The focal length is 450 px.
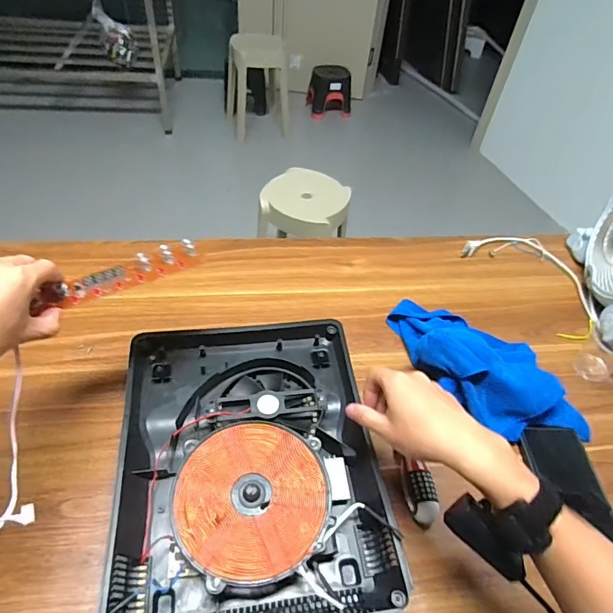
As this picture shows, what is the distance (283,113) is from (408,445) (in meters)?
2.51

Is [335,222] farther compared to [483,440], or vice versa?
[335,222]

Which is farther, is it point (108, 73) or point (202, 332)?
point (108, 73)

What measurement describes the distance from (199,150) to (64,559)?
2464mm

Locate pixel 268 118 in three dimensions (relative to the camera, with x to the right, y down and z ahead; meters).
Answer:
(-0.223, -1.099, 2.629)

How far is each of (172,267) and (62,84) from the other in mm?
2444

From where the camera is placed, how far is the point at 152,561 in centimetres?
43.7

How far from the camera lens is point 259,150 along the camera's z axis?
2681 millimetres

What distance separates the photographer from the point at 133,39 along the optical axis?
2.29m

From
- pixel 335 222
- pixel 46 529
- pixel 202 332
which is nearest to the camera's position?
pixel 46 529

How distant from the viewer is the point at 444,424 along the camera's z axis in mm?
387

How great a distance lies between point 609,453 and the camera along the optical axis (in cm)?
58.2

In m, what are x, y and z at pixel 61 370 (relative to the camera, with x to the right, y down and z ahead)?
(-0.321, 0.084, 0.588)

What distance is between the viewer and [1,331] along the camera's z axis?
358mm

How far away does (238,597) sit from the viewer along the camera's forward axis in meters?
0.43

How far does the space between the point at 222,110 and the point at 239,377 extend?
7.613 feet

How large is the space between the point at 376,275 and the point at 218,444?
405mm

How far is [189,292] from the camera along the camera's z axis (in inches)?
27.28

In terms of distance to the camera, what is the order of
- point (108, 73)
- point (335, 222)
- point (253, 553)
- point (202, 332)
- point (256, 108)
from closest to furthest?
1. point (253, 553)
2. point (202, 332)
3. point (335, 222)
4. point (108, 73)
5. point (256, 108)

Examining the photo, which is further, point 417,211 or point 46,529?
point 417,211

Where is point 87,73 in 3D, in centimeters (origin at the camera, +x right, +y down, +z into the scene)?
(-115.0, -122.7, 236.7)

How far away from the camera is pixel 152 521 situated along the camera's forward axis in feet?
1.54

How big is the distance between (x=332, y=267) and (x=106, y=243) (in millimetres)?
386
